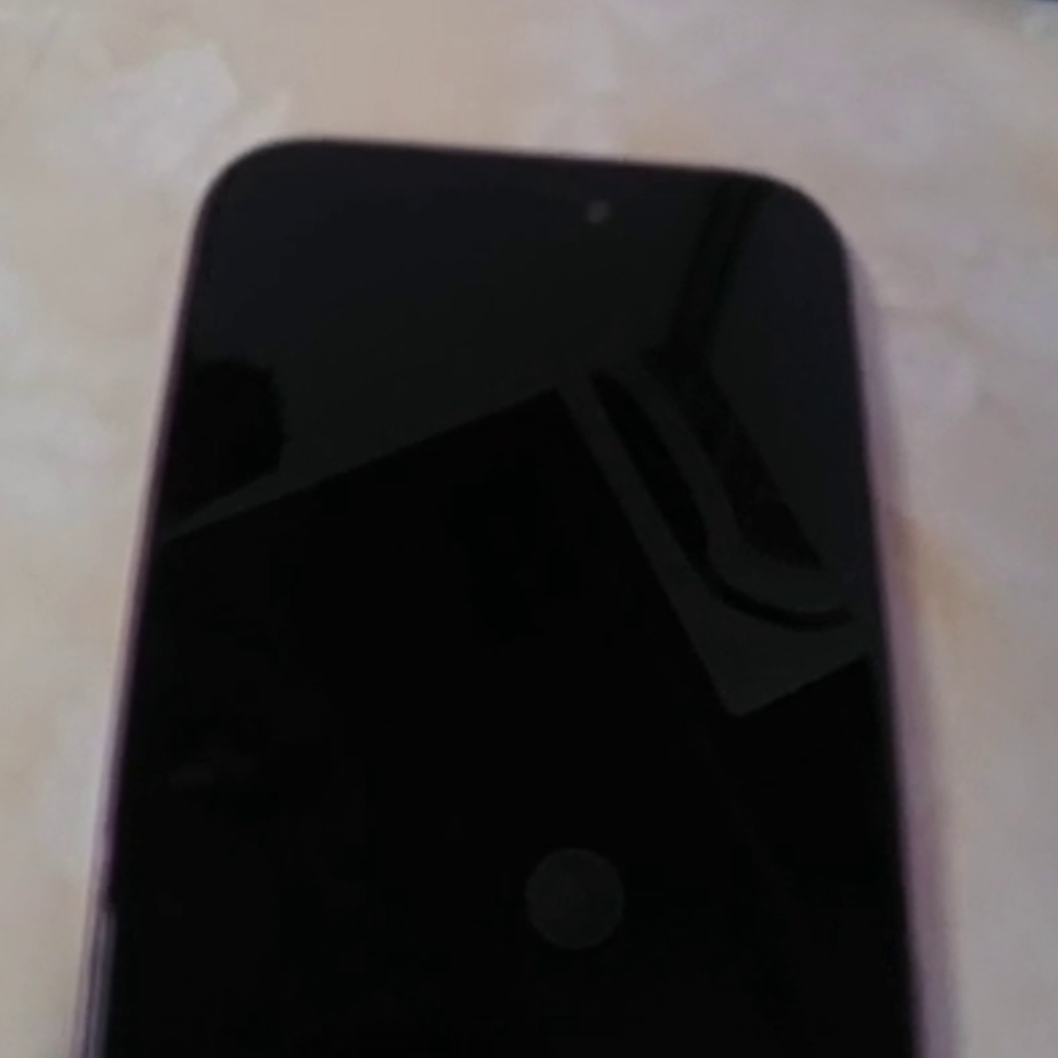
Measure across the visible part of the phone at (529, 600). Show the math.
Real size ≈ 7.1 cm
Opposite edges: (138, 600), (879, 600)
Size in the image = 879 − 138 = 741 px
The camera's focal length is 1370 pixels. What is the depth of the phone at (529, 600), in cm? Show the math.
Distance from the camera = focal length × real size ÷ size in the image = 1370 × 7.1 ÷ 741 = 13.1 cm
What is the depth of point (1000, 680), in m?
0.138
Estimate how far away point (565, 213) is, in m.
0.149
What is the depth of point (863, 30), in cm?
18.4
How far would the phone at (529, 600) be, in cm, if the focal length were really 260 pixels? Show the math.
Distance from the camera = focal length × real size ÷ size in the image = 260 × 7.1 ÷ 741 = 2.5 cm
